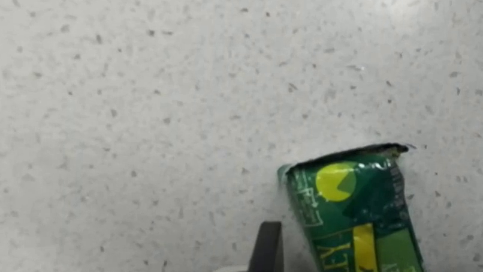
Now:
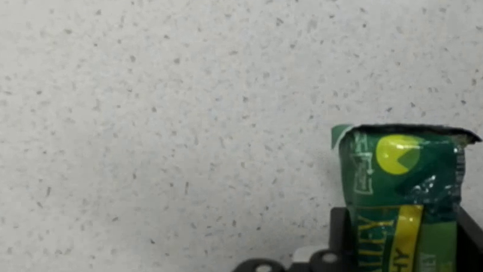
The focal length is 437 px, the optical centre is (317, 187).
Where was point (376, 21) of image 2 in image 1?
[404, 98]
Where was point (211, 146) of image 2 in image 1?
[199, 222]
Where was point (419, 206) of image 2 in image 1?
moved
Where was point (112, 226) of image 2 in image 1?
out of view
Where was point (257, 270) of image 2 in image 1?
on the gripper
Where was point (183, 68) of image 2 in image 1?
[175, 129]
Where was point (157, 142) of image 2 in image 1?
[135, 211]
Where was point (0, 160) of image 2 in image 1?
out of view
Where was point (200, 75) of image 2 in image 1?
[194, 139]
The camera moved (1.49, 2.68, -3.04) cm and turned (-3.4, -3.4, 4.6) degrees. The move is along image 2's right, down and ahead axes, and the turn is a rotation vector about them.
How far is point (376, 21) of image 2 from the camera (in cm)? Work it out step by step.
Match in image 1: (404, 98)
Lens distortion: small
With the camera's turn undone = (404, 98) rotated by (3.4, 3.4, -4.6) degrees = (424, 61)
Shift in x = 424 − 376 = 48 px
Pixels from centre = 424 − 317 = 107 px
Depth = (focal length × move right − pixels from centre × move ahead) / shift = (437 × 1.49 − 107 × (-3.04)) / 48 = (651.13 − (-325.28)) / 48 = 976.41 / 48 = 20.3 cm
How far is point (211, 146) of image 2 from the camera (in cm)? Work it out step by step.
Match in image 1: (199, 222)
Lens distortion: small
With the camera's turn undone = (199, 222) rotated by (3.4, 3.4, -4.6) degrees = (229, 204)
Shift in y = 204 − 146 = 58 px
Pixels from centre = 204 − 187 = 17 px
Depth = (focal length × move down − pixels from centre × move ahead) / shift = (437 × 2.68 − 17 × (-3.04)) / 58 = (1171.16 − (-51.68)) / 58 = 1222.84 / 58 = 21.1 cm
